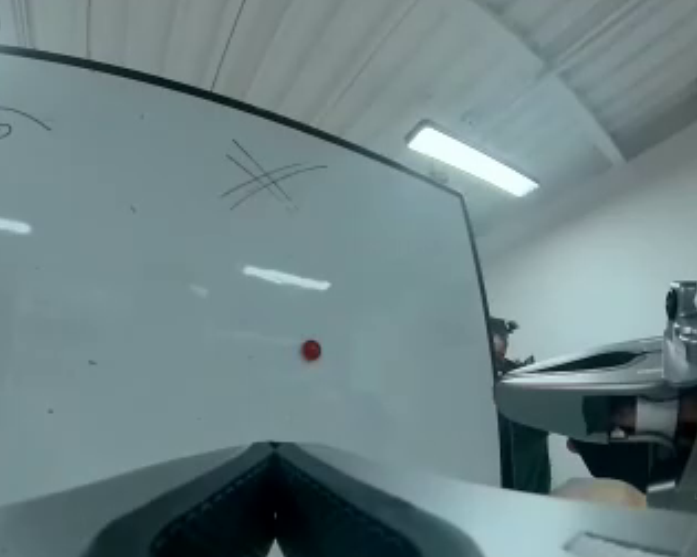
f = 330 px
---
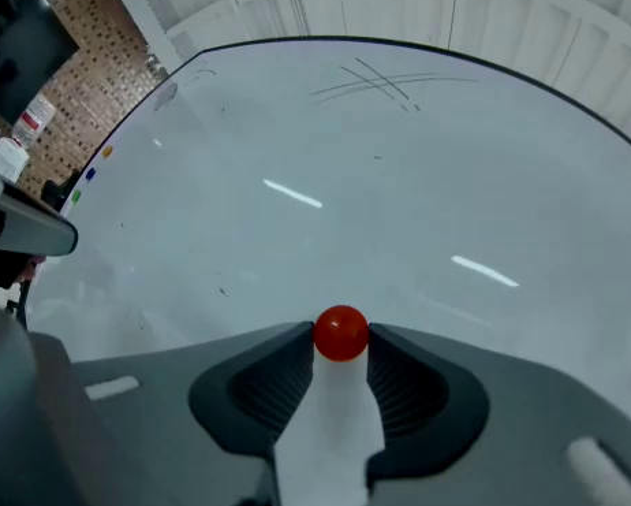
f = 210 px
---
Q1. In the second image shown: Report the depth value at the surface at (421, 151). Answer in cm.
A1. Around 15 cm.

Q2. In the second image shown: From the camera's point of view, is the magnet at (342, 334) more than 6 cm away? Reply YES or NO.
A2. YES.

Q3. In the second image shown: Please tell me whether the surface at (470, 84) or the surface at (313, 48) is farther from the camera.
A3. The surface at (313, 48).

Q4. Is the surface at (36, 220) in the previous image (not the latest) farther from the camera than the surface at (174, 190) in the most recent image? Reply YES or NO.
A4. YES.

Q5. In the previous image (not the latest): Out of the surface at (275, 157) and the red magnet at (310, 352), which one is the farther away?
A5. The surface at (275, 157).

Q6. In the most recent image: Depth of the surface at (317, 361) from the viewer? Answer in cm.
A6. Around 13 cm.

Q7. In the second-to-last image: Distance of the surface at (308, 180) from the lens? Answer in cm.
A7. Around 58 cm.

